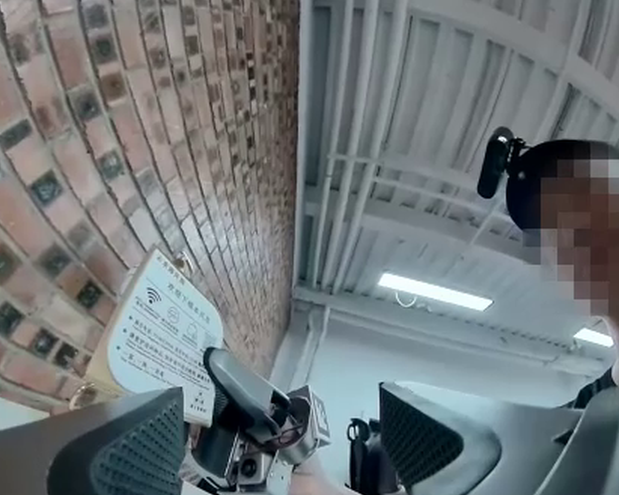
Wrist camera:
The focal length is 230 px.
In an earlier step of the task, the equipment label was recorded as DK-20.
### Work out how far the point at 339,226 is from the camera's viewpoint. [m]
Roughly 2.04 meters.

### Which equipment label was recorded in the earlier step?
The recorded equipment label was DK-20.

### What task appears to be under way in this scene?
Gripper equipment appears to be in use near a printed sign, although the exact task is not clear from this image.

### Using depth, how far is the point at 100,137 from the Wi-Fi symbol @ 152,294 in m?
Roughly 0.34 meters.

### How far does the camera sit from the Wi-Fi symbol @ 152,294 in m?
Roughly 0.15 meters.

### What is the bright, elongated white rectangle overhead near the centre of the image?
It is a ceiling light fixture.

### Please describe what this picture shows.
The picture shows an upward-tilted view of a room with a brick-patterned wall, a printed sign bearing a Wi-Fi symbol, a white ceiling with pipes and lights, gripper jaws in the foreground, and a partly visible person wearing a dark cap at the right.

